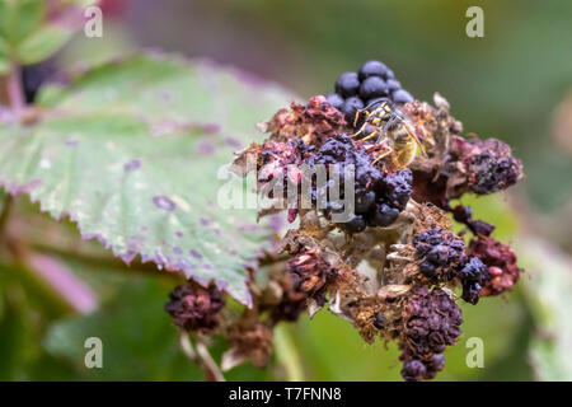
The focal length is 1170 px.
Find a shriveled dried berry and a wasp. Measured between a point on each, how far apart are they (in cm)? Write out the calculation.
Shriveled dried berry: pixel (427, 331), depth ≈ 20.9 cm
Wasp: pixel (388, 132), depth ≈ 22.5 cm
Difference in the image plane ≈ 3.7 cm
Depth difference = 22.5 - 20.9 = 1.6 cm
Distance = √(difference in the image plane² + depth difference²) = √(3.7² + 1.6²) = 4.0 cm
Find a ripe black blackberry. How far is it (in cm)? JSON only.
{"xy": [367, 186], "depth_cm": 21.1}
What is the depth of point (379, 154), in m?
0.22
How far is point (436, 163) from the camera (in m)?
0.23
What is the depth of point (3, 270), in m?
0.31
